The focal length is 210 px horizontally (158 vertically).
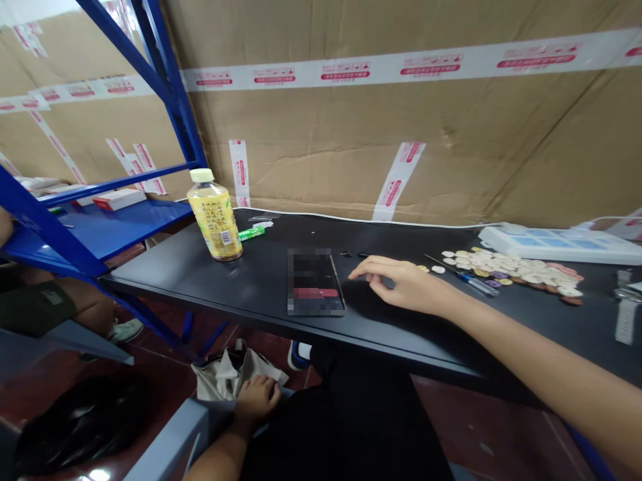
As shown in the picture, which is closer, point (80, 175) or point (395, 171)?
point (395, 171)

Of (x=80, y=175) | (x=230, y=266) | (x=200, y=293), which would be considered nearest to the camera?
(x=200, y=293)

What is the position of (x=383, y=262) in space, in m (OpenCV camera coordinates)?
(0.079, 0.038, 0.306)

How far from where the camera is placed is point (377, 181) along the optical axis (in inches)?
20.76

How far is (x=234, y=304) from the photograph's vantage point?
29.6cm

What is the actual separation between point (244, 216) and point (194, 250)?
243 mm

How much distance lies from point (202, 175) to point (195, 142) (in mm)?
308

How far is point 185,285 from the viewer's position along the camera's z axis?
0.32m

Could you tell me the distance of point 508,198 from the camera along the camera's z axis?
520 millimetres

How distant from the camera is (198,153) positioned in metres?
0.48

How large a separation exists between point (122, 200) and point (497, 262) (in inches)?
37.35

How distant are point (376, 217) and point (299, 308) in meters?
0.39

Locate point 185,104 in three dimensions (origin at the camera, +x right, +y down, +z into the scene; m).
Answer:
(-0.294, -0.392, 0.409)

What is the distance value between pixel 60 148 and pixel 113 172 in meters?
0.25

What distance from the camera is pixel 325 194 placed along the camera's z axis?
21.99 inches

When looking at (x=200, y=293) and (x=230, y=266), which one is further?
(x=230, y=266)

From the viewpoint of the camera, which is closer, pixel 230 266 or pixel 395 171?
pixel 230 266

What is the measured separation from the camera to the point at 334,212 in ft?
1.91

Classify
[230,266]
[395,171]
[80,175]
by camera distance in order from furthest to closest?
[80,175]
[395,171]
[230,266]

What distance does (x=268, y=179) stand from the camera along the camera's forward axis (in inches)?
21.55

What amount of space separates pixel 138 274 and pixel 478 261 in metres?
0.61

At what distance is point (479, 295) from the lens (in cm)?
37.8

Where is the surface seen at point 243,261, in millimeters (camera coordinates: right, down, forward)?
(-152, 54, 394)
